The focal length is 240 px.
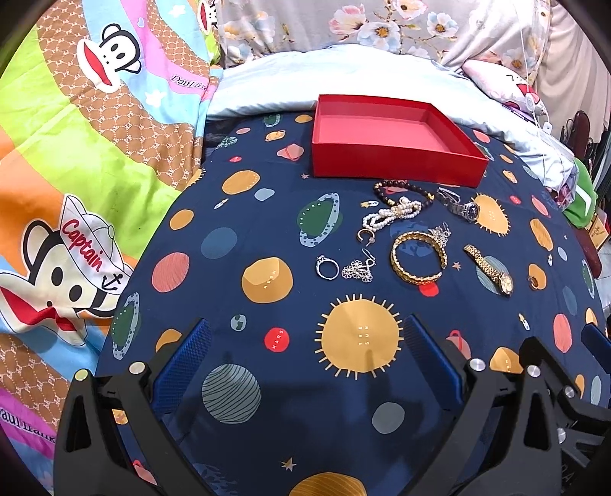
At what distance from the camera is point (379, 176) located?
0.909 feet

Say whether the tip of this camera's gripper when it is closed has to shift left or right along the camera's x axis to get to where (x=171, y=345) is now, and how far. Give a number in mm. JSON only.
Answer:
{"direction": "left", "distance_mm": 56}

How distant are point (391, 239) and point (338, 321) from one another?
10.2cm

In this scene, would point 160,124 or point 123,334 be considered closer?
point 123,334

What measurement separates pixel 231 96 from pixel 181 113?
139mm

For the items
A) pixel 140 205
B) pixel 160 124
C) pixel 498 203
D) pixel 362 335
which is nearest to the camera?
pixel 362 335

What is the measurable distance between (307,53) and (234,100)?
2.396 ft

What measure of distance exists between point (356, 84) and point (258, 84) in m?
0.260

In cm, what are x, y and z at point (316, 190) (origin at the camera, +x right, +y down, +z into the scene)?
(1.4, -6.9, 27.6)

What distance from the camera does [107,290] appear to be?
9.14 inches

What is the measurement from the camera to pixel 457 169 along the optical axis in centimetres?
24.8

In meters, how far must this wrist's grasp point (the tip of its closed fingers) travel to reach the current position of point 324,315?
0.056

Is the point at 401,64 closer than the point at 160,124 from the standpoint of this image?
No

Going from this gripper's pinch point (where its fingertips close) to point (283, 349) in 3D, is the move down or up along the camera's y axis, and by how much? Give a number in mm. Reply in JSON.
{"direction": "down", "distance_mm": 42}

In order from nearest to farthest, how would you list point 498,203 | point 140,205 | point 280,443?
1. point 280,443
2. point 498,203
3. point 140,205

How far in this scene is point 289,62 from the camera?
0.750m

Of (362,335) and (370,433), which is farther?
(362,335)

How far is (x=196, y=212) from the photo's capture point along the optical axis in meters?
0.270

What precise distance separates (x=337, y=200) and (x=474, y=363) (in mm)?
219

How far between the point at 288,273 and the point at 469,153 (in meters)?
0.318

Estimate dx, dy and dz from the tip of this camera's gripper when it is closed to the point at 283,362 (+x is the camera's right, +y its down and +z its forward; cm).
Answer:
(-1.6, 5.0, 2.9)

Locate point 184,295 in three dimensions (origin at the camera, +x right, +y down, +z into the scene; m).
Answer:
(-0.114, 0.045, 0.198)

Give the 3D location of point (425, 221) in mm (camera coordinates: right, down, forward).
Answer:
(133, -30, 236)

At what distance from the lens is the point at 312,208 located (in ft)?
0.840

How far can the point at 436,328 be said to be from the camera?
16.5cm

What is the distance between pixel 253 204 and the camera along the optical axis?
269 millimetres

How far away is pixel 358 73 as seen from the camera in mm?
590
